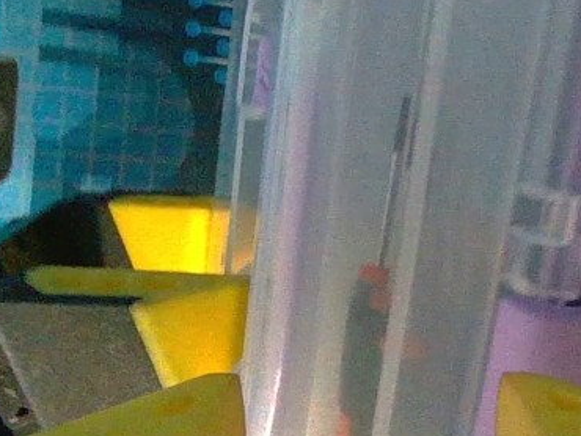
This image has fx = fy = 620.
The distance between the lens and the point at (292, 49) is 10.2 centimetres.
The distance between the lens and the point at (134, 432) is 7.6 centimetres.
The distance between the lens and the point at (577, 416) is 7.2 centimetres.
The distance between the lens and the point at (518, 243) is 11.1 centimetres.
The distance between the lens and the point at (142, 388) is 15.8 centimetres.
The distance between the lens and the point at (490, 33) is 10.4 centimetres.
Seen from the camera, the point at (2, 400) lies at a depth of 16.4 centimetres.
